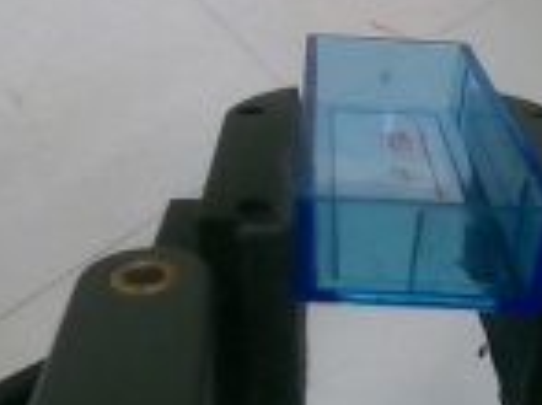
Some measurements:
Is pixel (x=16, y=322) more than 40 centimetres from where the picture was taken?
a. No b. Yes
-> a
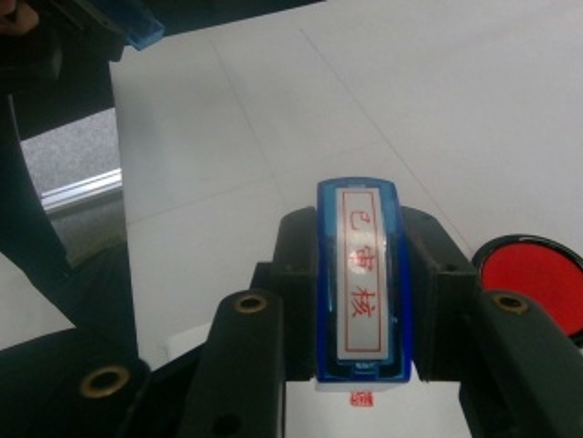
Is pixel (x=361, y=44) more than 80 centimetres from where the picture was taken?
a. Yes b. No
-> b
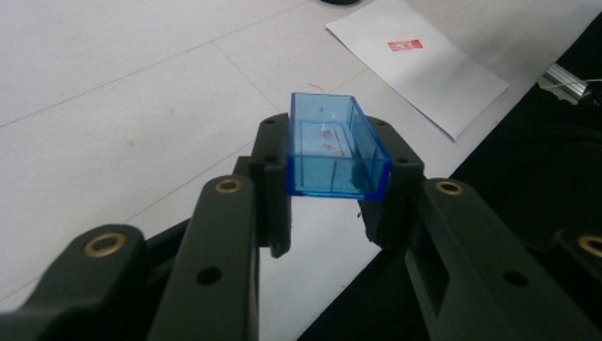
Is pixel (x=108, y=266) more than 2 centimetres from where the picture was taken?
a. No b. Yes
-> b
